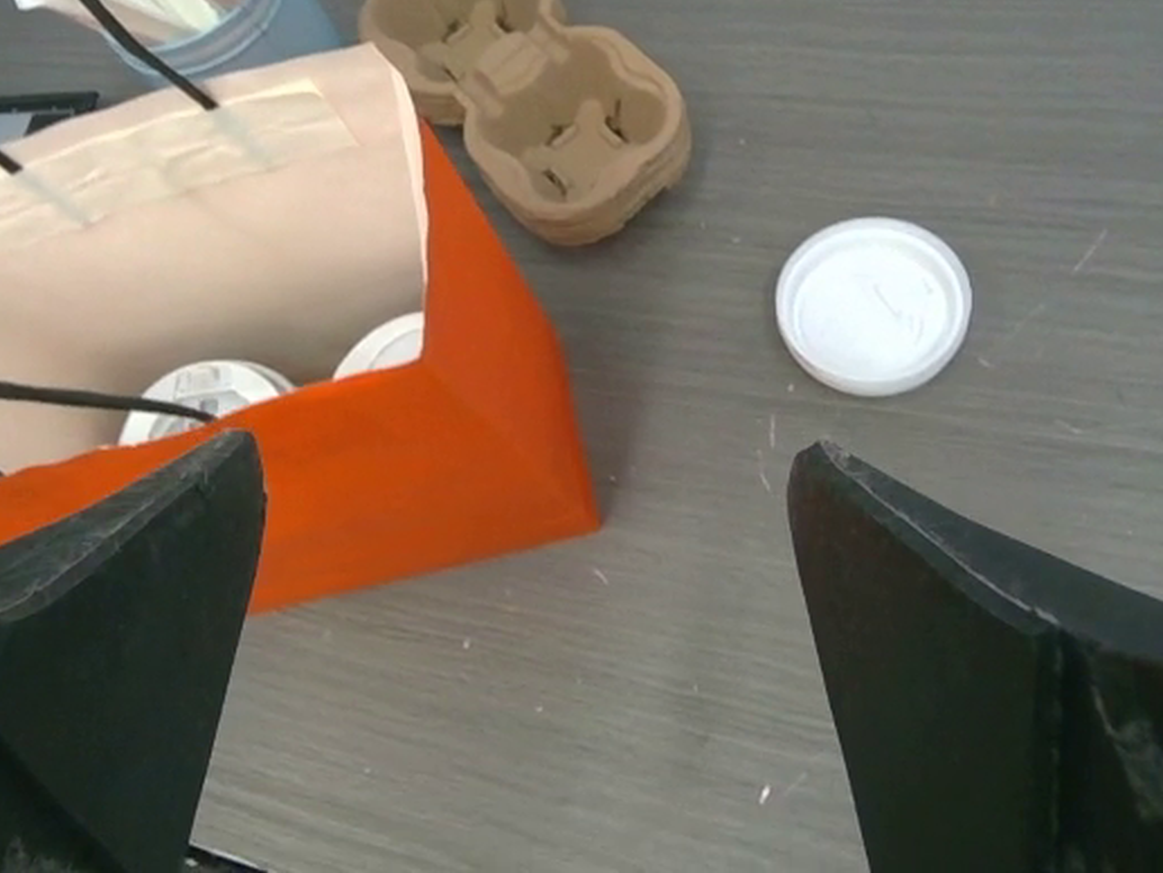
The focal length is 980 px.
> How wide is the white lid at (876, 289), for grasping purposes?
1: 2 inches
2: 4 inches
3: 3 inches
2: 4 inches
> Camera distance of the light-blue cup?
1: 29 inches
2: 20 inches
2: 20 inches
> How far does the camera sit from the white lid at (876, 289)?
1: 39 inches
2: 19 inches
2: 19 inches
